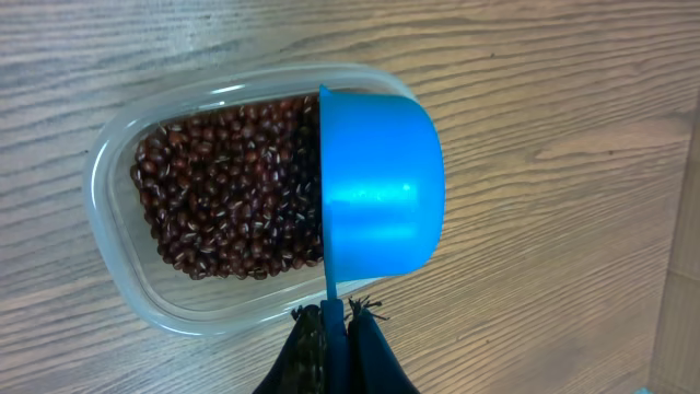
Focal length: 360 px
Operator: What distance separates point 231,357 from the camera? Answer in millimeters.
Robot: 257
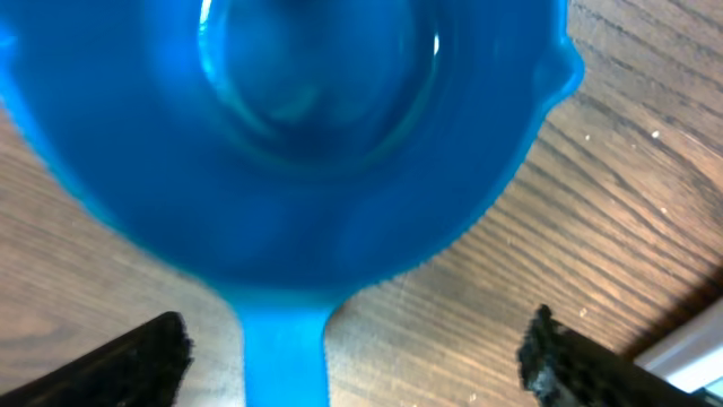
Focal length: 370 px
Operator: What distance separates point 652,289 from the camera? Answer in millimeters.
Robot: 128
